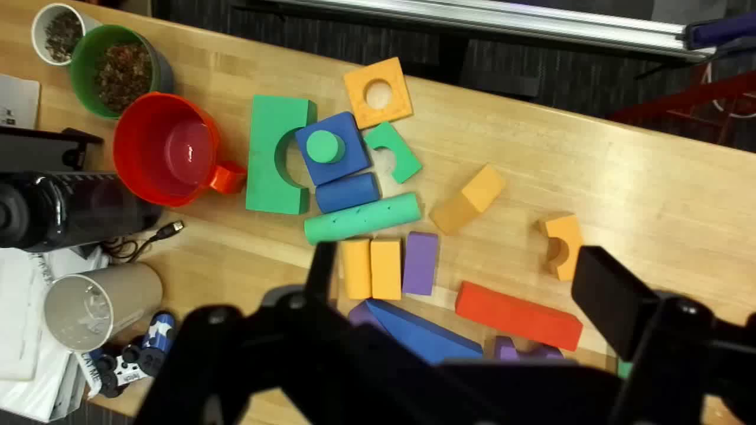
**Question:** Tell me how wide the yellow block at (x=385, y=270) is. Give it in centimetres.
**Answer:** Probably around 3.2 centimetres.

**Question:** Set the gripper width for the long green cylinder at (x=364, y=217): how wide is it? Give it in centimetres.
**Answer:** Looks like 3.0 centimetres.

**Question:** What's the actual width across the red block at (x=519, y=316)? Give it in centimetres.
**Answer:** It measures about 3.7 centimetres.

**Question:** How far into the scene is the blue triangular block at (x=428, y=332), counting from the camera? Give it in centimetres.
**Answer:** Depth: 44.6 centimetres.

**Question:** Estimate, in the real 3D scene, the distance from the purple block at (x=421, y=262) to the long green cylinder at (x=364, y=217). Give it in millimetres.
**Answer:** Roughly 74 millimetres in a straight line.

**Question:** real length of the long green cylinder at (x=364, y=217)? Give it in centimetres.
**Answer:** It's about 12.5 centimetres long.

